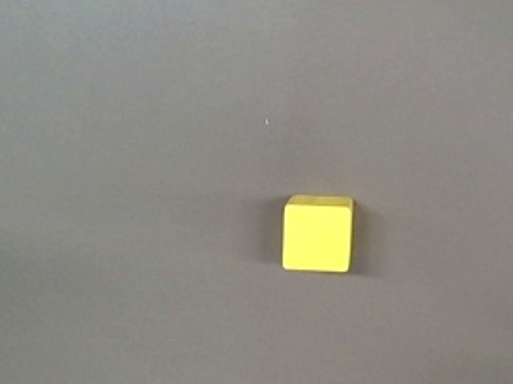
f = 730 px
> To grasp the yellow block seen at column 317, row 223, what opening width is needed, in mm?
50 mm
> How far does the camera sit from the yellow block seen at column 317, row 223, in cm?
53.7 cm
